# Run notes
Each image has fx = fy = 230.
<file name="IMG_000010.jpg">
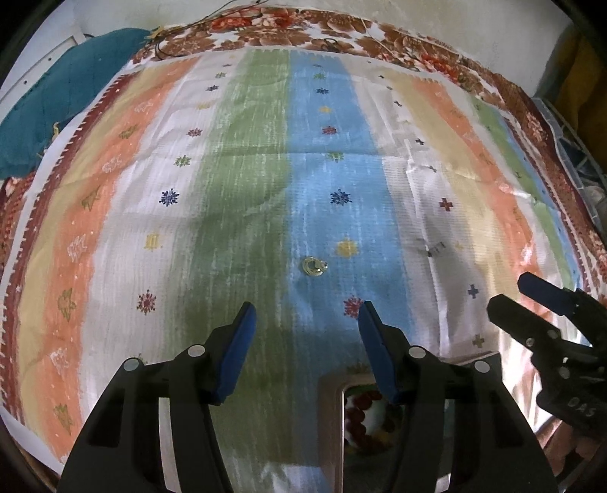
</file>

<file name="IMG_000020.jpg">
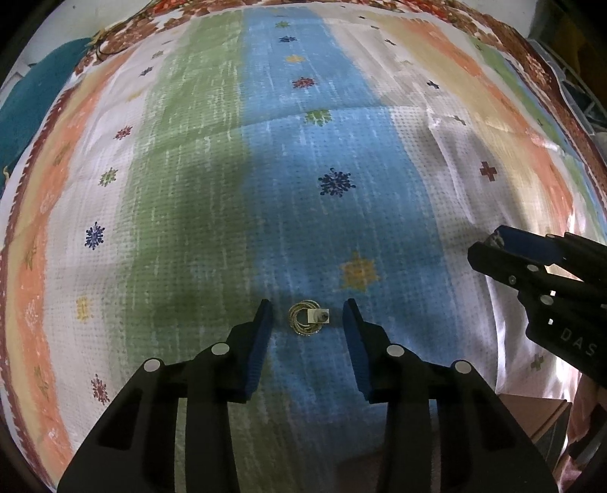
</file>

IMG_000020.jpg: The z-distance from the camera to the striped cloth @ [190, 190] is 14.0 cm.
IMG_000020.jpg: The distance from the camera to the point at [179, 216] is 13.4 cm.
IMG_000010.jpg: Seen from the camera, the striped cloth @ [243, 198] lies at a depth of 23.1 cm.
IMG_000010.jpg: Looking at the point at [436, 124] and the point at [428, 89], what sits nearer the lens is the point at [436, 124].
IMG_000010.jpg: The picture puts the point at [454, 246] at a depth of 23.3 cm.
